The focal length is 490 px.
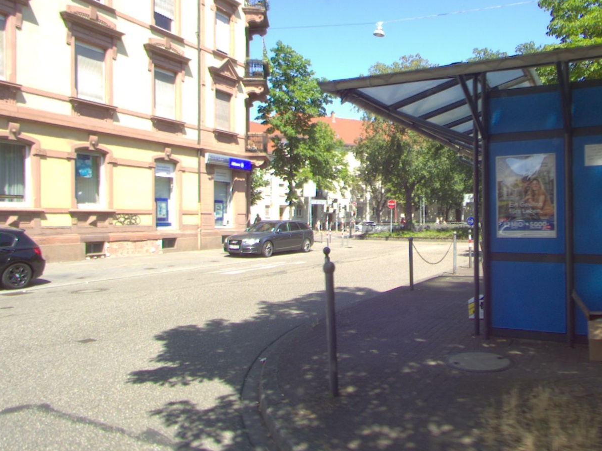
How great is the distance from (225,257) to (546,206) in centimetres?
1600

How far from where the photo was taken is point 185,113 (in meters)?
22.8

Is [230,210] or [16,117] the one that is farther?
[230,210]

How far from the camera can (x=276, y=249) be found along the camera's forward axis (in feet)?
67.6

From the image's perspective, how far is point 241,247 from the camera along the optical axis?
1966 cm

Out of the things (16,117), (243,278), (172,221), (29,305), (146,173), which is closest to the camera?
(29,305)

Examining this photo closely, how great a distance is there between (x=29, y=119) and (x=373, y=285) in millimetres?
12862

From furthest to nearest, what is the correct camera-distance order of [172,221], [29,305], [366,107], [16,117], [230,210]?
[230,210] > [172,221] > [16,117] > [29,305] > [366,107]

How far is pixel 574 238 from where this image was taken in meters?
4.68

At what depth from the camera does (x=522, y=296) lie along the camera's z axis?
5.04 meters

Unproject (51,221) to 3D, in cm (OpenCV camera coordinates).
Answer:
(-827, -16, 1792)

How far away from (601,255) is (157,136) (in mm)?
19405

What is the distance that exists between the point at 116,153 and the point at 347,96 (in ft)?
55.2

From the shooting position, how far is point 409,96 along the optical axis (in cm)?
571

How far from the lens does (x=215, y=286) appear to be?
36.5 feet

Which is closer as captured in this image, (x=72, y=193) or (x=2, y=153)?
(x=2, y=153)

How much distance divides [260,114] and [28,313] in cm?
2370

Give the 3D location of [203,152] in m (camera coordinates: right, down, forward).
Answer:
(-4.40, -3.24, 23.43)

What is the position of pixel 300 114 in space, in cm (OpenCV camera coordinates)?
(4, -657, 3027)

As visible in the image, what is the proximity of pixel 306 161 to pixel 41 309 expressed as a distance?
2129 cm

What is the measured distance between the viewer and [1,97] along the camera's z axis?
1666 cm

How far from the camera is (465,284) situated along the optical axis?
9956 millimetres

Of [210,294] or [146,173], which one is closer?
[210,294]
